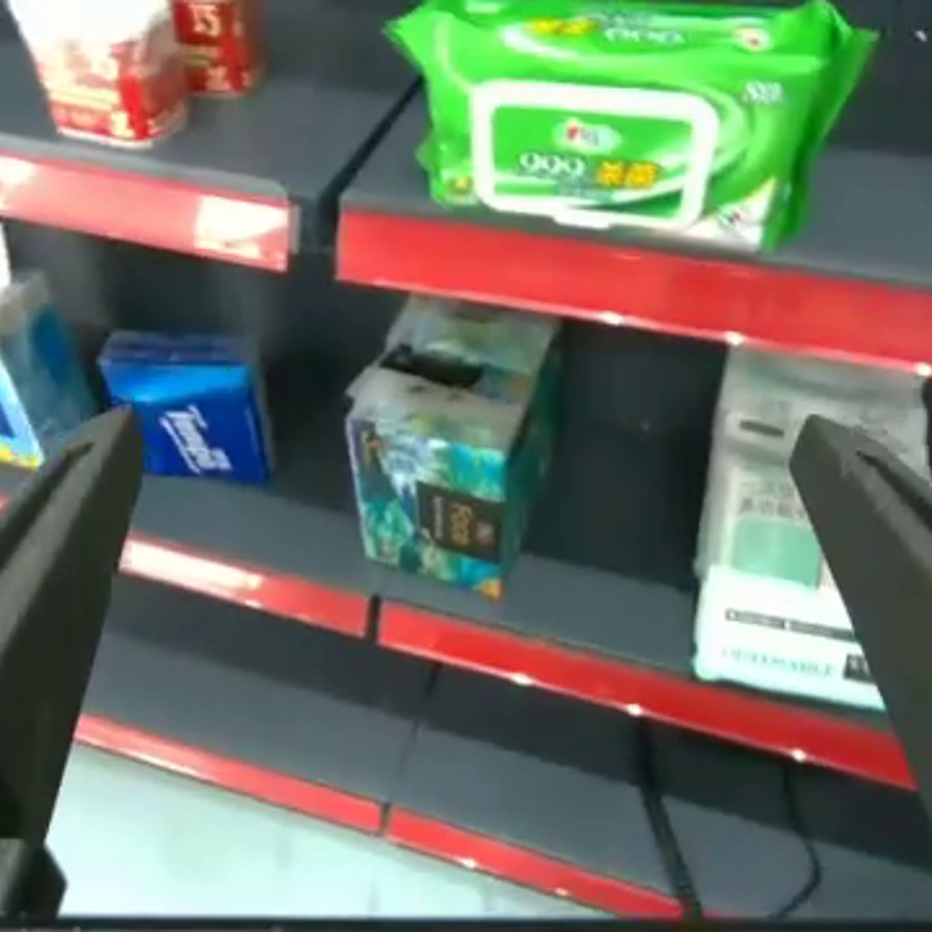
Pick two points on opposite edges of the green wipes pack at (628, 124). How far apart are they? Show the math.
True size: about 18.6 cm
Edges: (433, 124), (829, 124)
Apparent size = 829 - 433 = 396 px
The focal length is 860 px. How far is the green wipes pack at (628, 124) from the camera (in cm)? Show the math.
Distance from the camera = focal length * true size / apparent size = 860 * 18.6 / 396 = 40.4 cm
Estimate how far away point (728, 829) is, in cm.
97.6
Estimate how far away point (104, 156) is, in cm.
50.8
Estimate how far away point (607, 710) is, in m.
1.063
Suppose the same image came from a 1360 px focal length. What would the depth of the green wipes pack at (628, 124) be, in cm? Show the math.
Distance from the camera = focal length * true size / apparent size = 1360 * 18.6 / 396 = 63.9 cm
